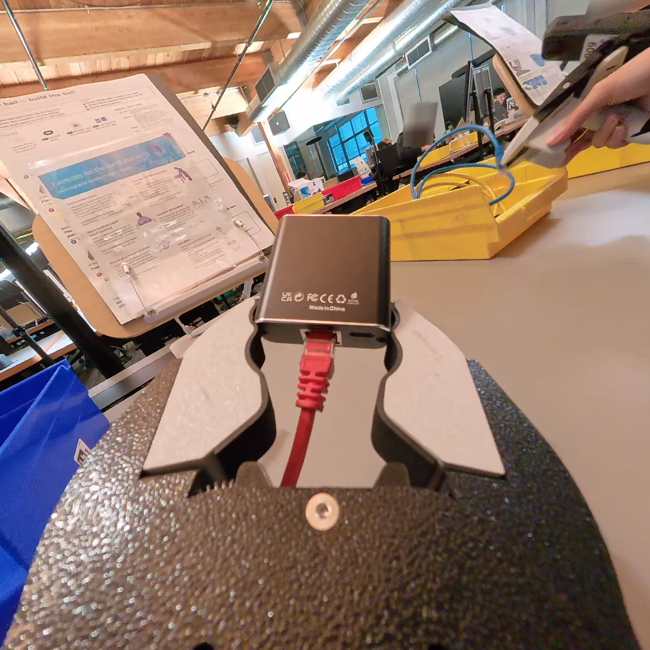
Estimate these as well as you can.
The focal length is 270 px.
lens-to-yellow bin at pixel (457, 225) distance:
379 mm.
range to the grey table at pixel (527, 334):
230 mm.
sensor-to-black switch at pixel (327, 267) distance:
111 mm.
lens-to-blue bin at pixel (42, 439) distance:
214 mm.
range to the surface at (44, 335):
3157 mm.
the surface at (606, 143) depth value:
337 mm.
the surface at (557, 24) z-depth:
345 mm.
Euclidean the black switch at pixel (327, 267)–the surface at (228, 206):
464 mm.
